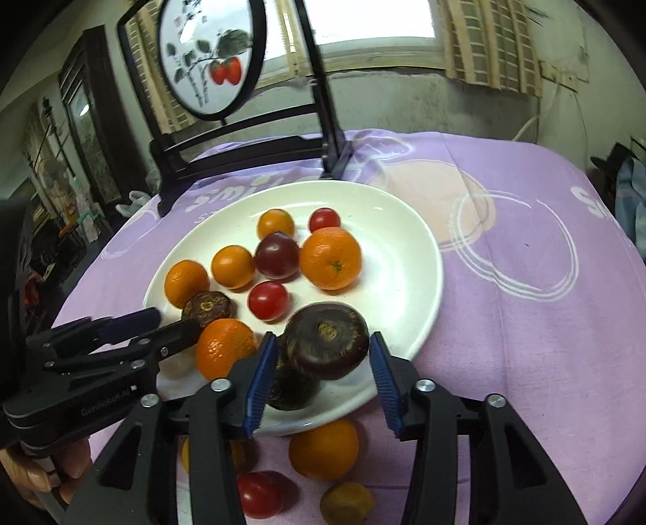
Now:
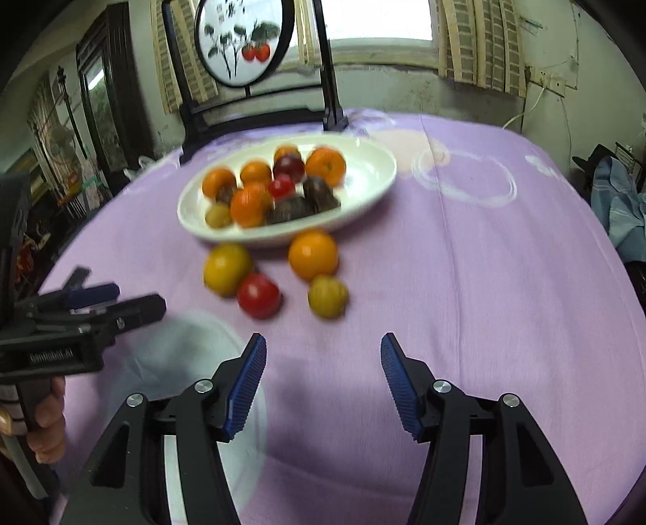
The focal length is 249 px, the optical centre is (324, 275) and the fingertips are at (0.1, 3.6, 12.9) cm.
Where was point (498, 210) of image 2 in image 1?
[561, 301]
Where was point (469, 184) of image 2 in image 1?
[526, 257]
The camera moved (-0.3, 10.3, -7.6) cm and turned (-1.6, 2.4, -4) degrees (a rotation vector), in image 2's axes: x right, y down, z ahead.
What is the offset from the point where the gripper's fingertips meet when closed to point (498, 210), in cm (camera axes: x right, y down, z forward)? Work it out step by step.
Same point in image 1: (561, 301)
Lens distortion: too large to triangulate
Estimated depth ~ 21.3 cm
Right of the camera ~ 18.8 cm
Down from the camera ~ -7.0 cm
From the fingertips = (right, down, depth) - fingertips = (18.8, -7.0, 21.3) - (0.1, 3.6, 12.9) = (18.7, -10.6, 8.4) cm
Would closing now pinch that exact spot? no
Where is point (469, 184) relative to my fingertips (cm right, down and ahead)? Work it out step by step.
Same point in image 1: (526, 257)
Lens distortion: too large to triangulate
Estimated depth ~ 24.8 cm
Right of the camera ~ 17.5 cm
Down from the camera ~ -10.9 cm
From the fingertips = (right, down, depth) - fingertips = (17.5, -10.9, 24.8) - (0.1, 3.6, 12.9) = (17.4, -14.5, 11.9) cm
Would closing now pinch that exact spot? no
